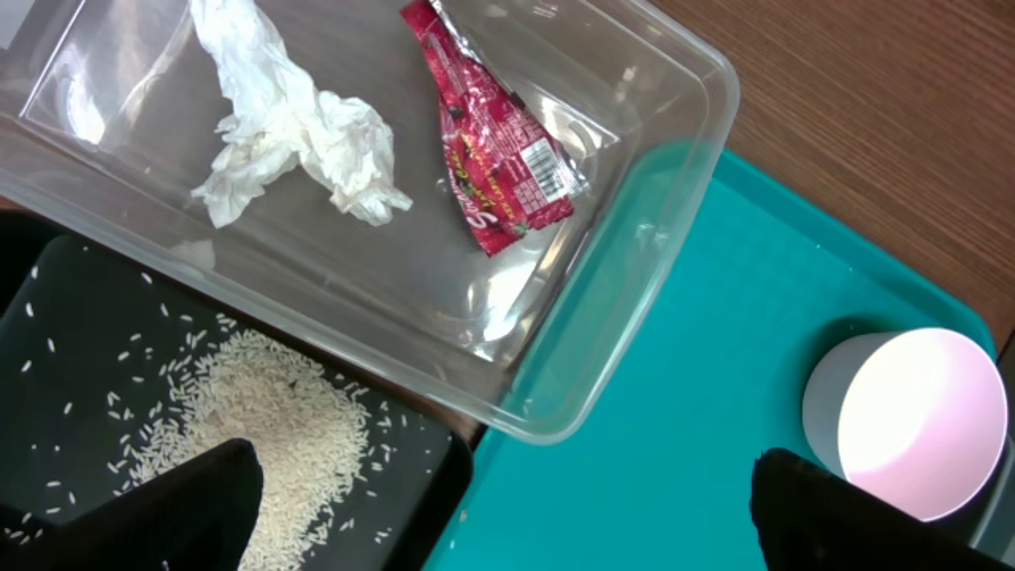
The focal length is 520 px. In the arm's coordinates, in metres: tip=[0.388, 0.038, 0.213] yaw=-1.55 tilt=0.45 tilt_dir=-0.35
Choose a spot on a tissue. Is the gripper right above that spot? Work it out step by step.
Tissue: pixel (294, 126)
Spot straight below the gripper: (444, 328)
Gap right in the picture ≈ -0.074 m
Gap up in the picture ≈ 0.104 m
Picture right, in the arm's axes = (cos(yaw), sin(yaw)) = (cos(-1.55), sin(-1.55)) = (0.021, -1.000)
Picture up, in the arm's axes = (-sin(yaw), cos(yaw)) = (1.000, 0.021)
Move = gap right × picture right + gap up × picture up = -0.074 × (0.021, -1.000) + 0.104 × (1.000, 0.021) = (0.102, 0.076) m
New position = tip + move = (0.388, 0.038) + (0.102, 0.076) = (0.490, 0.114) m
Distance to move = √(0.102² + 0.076²) = 0.127 m
Lined up (within 0.02 m)? 0.127 ≥ 0.02, so no
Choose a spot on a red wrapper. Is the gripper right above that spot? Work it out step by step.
Red wrapper: pixel (516, 180)
Spot straight below the gripper: (444, 328)
Gap right in the picture ≈ 0.038 m
Gap up in the picture ≈ 0.085 m
Picture right, in the arm's axes = (cos(yaw), sin(yaw)) = (cos(-1.55), sin(-1.55)) = (0.021, -1.000)
Picture up, in the arm's axes = (-sin(yaw), cos(yaw)) = (1.000, 0.021)
Move = gap right × picture right + gap up × picture up = 0.038 × (0.021, -1.000) + 0.085 × (1.000, 0.021) = (0.086, -0.036) m
New position = tip + move = (0.388, 0.038) + (0.086, -0.036) = (0.474, 0.002) m
Distance to move = √(0.086² + (-0.036)²) = 0.093 m
Lined up (within 0.02 m)? 0.093 ≥ 0.02, so no
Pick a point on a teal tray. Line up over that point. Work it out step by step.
Teal tray: pixel (622, 498)
Spot straight below the gripper: (444, 328)
Gap right in the picture ≈ 0.116 m
Gap up in the picture ≈ -0.113 m
Picture right, in the arm's axes = (cos(yaw), sin(yaw)) = (cos(-1.55), sin(-1.55)) = (0.021, -1.000)
Picture up, in the arm's axes = (-sin(yaw), cos(yaw)) = (1.000, 0.021)
Move = gap right × picture right + gap up × picture up = 0.116 × (0.021, -1.000) + (-0.113) × (1.000, 0.021) = (-0.111, -0.118) m
New position = tip + move = (0.388, 0.038) + (-0.111, -0.118) = (0.277, -0.080) m
Distance to move = √((-0.111)² + (-0.118)²) = 0.162 m
Lined up before moving (within 0.02 m)? 0.162 ≥ 0.02, so no
